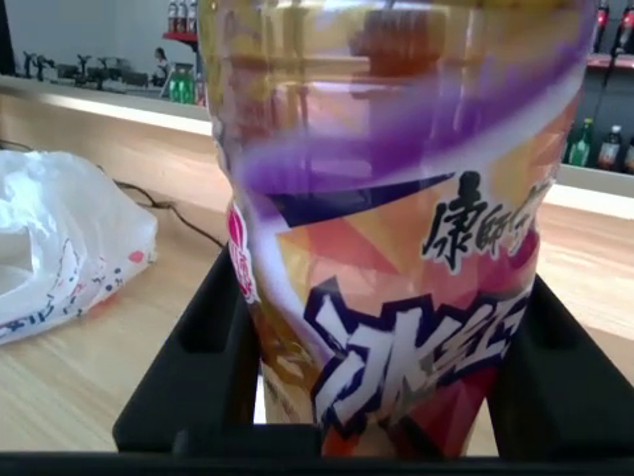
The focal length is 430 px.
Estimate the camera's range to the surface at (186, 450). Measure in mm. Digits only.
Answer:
62
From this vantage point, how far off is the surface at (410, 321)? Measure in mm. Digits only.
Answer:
71
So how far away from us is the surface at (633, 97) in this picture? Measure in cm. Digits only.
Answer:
155.0
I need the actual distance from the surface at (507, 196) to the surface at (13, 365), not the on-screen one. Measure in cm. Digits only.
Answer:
48.0
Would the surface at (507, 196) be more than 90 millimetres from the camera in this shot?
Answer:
No.
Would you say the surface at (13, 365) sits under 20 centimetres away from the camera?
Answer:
No.
